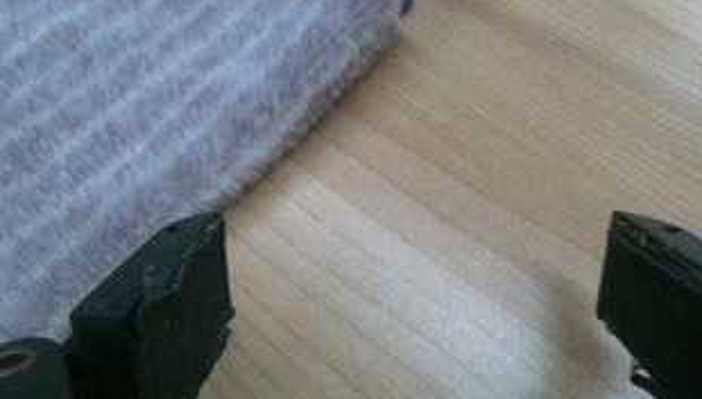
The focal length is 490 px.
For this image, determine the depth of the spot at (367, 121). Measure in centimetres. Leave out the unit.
14.1

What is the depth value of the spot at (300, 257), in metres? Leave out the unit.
0.124

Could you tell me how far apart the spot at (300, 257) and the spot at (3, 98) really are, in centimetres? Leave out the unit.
9.6

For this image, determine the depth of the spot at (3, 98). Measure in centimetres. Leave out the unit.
14.1

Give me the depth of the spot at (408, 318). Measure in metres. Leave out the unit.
0.115

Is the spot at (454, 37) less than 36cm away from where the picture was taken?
yes

